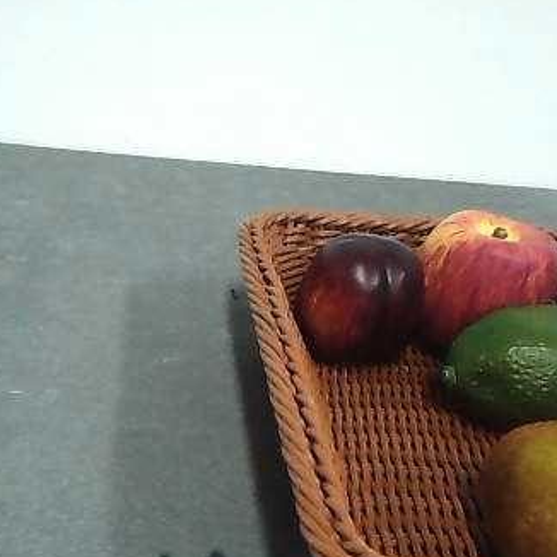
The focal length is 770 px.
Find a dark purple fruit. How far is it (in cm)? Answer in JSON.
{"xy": [359, 296], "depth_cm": 36.7}
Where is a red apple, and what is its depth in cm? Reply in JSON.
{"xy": [489, 262], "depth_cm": 37.0}
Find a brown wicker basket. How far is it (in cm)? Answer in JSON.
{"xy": [381, 462], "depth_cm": 33.0}
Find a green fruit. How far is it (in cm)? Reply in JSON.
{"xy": [533, 363], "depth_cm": 33.1}
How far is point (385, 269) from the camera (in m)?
0.37
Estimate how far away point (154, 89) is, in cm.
66.8
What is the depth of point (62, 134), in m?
0.69
